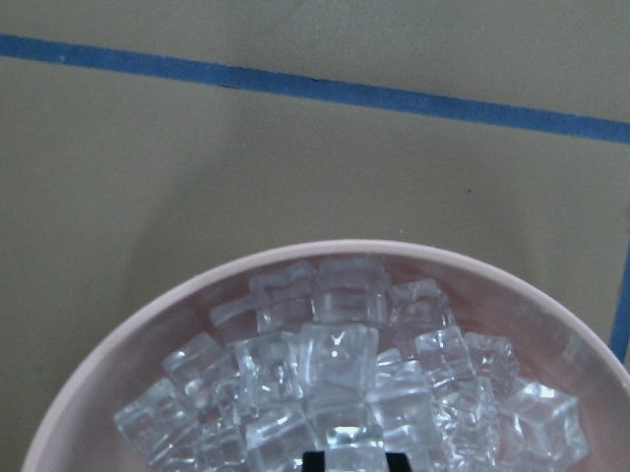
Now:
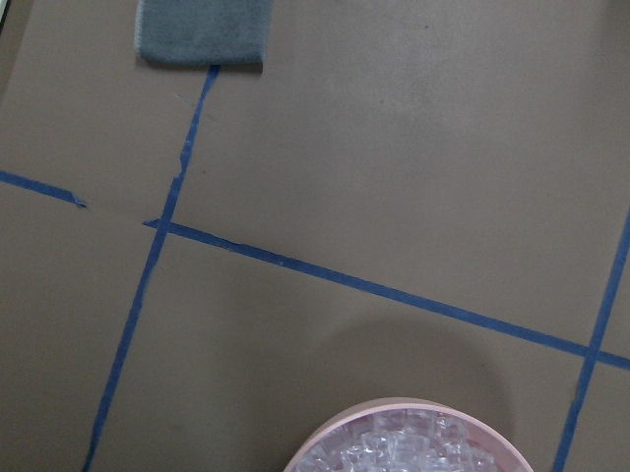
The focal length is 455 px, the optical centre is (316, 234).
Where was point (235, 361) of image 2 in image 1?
[18, 255]
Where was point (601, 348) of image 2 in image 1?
out of view
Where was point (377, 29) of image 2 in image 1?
out of view
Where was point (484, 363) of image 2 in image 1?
[471, 184]
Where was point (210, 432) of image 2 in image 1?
[2, 386]
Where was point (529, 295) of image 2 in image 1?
[538, 44]
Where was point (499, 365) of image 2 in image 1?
[498, 183]
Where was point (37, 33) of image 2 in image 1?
out of view
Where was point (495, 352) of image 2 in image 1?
[488, 161]
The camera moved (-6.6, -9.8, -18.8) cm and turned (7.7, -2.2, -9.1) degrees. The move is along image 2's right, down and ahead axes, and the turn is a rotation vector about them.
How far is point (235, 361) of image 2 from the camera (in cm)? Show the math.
Match in image 1: (18, 255)
Lens distortion: small
Corrected for the turn = (18, 255) rotated by (-7.7, 2.2, 9.1) degrees = (36, 270)
Shift in x = 36 − 235 = -199 px
Pixels from centre = 36 − 316 = -280 px
Depth = (focal length × move right − pixels from centre × move ahead) / shift = (455 × (-6.6) − (-280) × (-18.8)) / (-199) = (-3003 − 5264) / (-199) = -8267 / (-199) = 41.5 cm
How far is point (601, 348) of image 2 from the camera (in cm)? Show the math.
Match in image 1: out of view, so can't triangulate
Depth ≈ 40.6 cm
